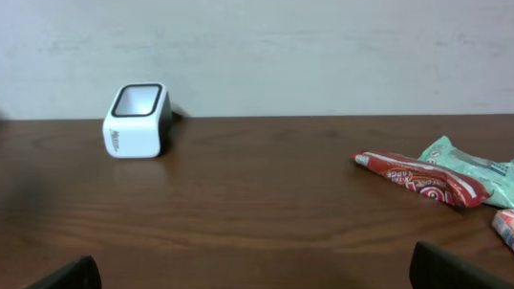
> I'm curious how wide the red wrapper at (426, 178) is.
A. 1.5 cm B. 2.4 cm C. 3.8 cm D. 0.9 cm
C.
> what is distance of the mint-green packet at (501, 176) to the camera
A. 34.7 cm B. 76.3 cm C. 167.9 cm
A.
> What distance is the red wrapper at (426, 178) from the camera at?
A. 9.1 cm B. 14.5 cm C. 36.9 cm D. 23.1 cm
C.
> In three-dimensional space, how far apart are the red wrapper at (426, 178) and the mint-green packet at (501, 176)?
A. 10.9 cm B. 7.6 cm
B.
